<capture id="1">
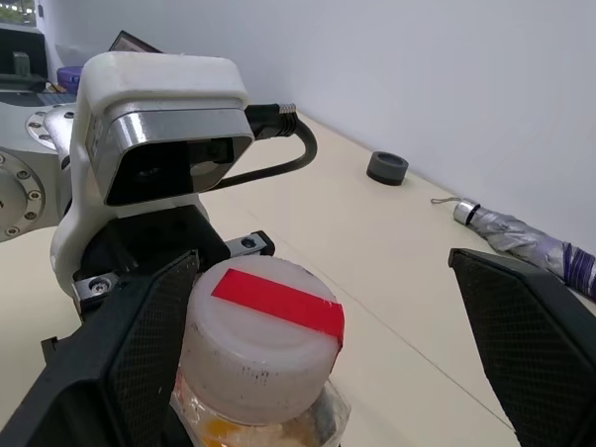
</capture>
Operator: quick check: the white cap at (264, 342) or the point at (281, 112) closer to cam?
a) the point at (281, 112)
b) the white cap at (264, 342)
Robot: b
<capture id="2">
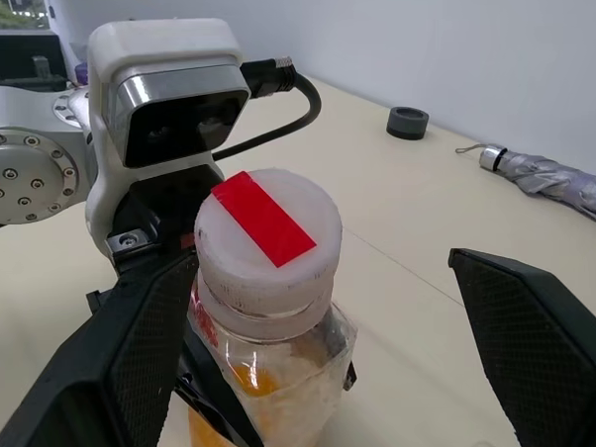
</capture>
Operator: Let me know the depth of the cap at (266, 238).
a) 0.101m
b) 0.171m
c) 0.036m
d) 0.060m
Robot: a
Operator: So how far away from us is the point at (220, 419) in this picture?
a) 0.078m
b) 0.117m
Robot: b
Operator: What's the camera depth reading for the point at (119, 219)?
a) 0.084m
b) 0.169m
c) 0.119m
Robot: b
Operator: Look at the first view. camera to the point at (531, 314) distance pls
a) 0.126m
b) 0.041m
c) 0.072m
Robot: c
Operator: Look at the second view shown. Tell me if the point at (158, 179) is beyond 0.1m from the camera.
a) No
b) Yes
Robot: b
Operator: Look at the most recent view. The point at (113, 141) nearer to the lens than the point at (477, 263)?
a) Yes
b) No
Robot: b
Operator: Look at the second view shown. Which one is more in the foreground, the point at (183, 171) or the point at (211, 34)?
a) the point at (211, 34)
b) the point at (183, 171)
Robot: a
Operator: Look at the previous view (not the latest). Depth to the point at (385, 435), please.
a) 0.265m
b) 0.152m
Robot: a
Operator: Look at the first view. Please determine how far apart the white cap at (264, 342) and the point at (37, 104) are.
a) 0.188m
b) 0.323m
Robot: a
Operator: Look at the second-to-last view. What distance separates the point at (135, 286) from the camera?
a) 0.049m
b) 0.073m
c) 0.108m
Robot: b
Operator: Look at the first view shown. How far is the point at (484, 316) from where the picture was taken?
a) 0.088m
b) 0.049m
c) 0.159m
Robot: a
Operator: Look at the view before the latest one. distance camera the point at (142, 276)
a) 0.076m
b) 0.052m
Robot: a
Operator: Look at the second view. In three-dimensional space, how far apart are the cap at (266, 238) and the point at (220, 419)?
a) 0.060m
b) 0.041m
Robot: a
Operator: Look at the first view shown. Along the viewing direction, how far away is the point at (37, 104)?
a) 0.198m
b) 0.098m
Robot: a
